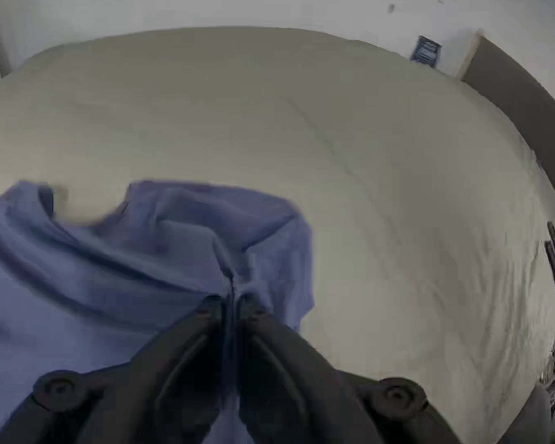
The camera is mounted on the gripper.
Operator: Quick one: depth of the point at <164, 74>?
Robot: The camera's distance to the point at <164, 74> comes out to 31.0 cm.
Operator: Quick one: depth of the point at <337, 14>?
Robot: The camera's distance to the point at <337, 14> comes out to 62.6 cm.
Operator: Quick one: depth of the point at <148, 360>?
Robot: The camera's distance to the point at <148, 360> comes out to 5.8 cm.
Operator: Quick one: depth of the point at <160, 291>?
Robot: The camera's distance to the point at <160, 291> comes out to 14.7 cm.
